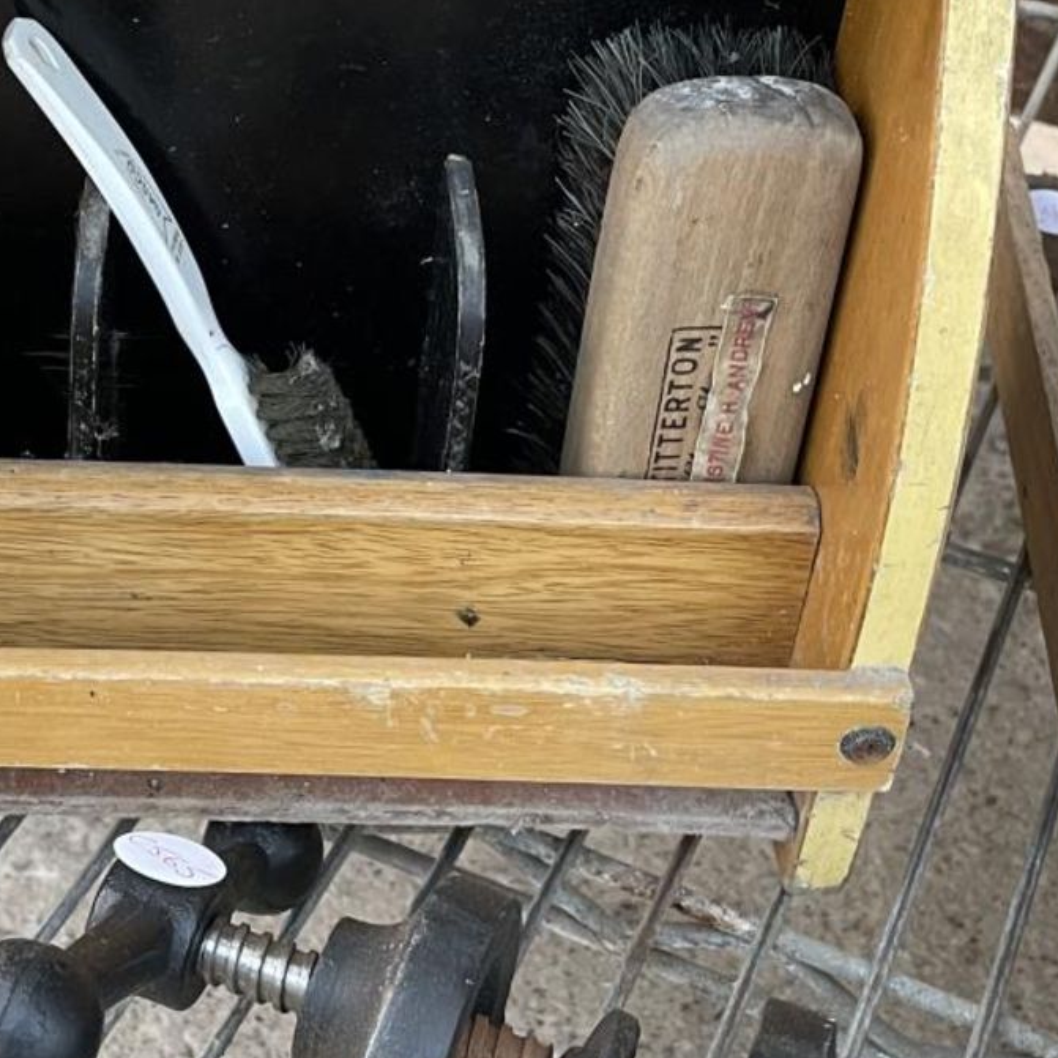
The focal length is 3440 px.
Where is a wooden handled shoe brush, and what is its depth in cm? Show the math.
Location: (691, 253)
Edge pixels: (655, 476), (727, 29)
Span in pixels = √((727 - 655)² + (476 - 29)²) = 453 px
Real span ≈ 8.4 cm
Depth = focal length × real span / span in pixels = 3440 × 8.4 / 453 = 63.8 cm
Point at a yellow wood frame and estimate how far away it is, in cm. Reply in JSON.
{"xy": [380, 562], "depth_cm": 63.5}
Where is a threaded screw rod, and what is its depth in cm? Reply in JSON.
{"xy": [292, 983], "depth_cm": 62.7}
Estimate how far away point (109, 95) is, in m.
0.680
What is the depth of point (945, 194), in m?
0.588
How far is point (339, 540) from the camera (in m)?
0.634
